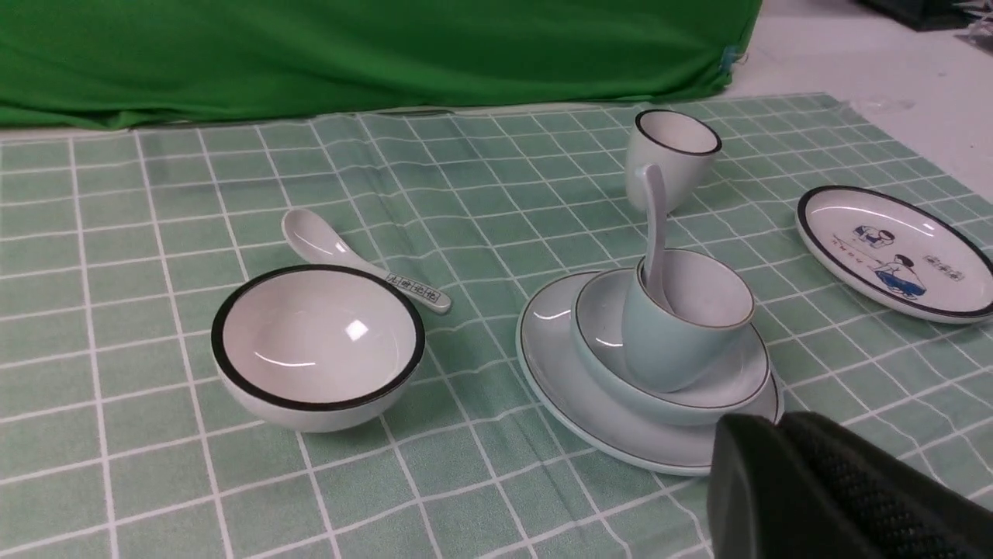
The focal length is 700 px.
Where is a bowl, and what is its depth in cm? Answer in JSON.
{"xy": [319, 327], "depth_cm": 42.5}
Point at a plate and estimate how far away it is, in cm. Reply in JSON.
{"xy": [880, 243], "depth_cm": 68.7}
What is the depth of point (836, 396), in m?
0.514
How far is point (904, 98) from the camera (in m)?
1.036
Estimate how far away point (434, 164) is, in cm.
63.7
